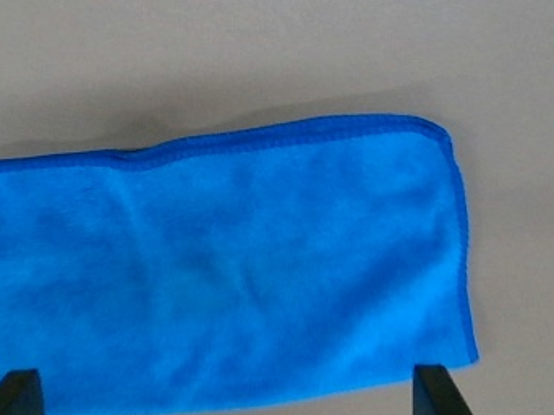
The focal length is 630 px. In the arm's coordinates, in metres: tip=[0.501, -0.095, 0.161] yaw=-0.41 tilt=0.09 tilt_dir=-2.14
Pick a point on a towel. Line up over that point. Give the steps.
Towel: pixel (193, 261)
Spot straight below the gripper: (249, 205)
Gap right in the image ≈ -0.030 m
Gap up in the image ≈ -0.031 m
Image right, in the arm's axes = (cos(yaw), sin(yaw)) = (cos(-0.41), sin(-0.41)) = (0.917, -0.399)
Image up, in the arm's axes = (-sin(yaw), cos(yaw)) = (0.399, 0.917)
Move = gap right × image right + gap up × image up = -0.030 × (0.917, -0.399) + (-0.031) × (0.399, 0.917) = (-0.040, -0.016) m
Target = tip + move = (0.501, -0.095) + (-0.040, -0.016) = (0.461, -0.111) m
Distance to move = √((-0.040)² + (-0.016)²) = 0.043 m
Lined up already (within 0.02 m)? 0.043 ≥ 0.02, so no
